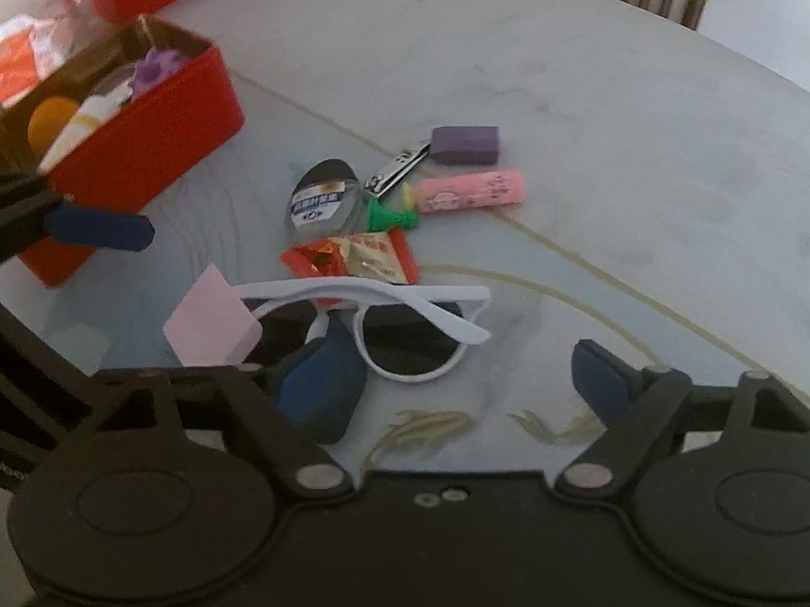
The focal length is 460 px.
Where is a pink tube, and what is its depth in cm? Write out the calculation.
Location: (471, 190)
Opposite edges: (415, 197), (525, 185)
Size in the image = sqrt((525 - 415)^2 + (197 - 185)^2) = 111 px
Real size ≈ 5.4 cm
Distance = focal length * real size / size in the image = 460 * 5.4 / 111 = 22.4 cm
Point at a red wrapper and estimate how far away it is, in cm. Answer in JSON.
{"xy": [356, 260], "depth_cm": 18.7}
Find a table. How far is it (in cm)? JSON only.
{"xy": [649, 164], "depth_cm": 24.7}
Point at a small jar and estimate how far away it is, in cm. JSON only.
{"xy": [324, 202], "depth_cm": 20.9}
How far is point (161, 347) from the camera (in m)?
0.181
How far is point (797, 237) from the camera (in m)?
0.212
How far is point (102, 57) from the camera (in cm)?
28.9
